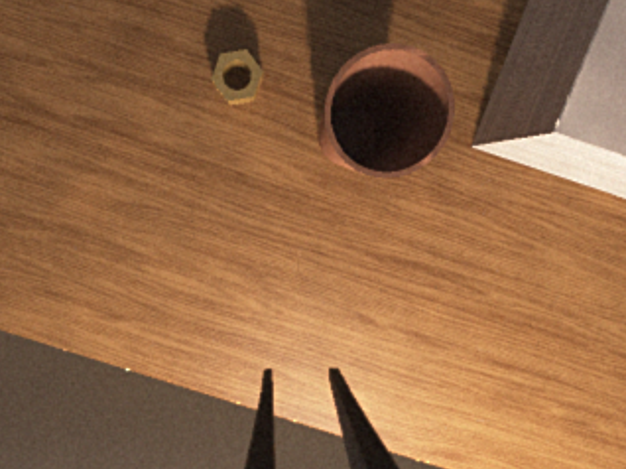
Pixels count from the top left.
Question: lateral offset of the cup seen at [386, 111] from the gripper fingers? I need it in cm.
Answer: 6.8 centimetres right, more or less.

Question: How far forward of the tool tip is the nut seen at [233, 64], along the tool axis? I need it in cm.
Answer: Roughly 17.8 centimetres ahead of the tips.

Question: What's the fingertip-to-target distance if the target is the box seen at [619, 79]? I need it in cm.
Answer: Roughly 23.0 centimetres.

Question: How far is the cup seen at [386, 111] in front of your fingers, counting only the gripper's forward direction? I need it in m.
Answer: Close to 0.152 metres.

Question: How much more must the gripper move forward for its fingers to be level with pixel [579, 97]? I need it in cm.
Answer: 9.5 centimetres ahead.

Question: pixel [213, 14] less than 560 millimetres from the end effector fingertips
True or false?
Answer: True

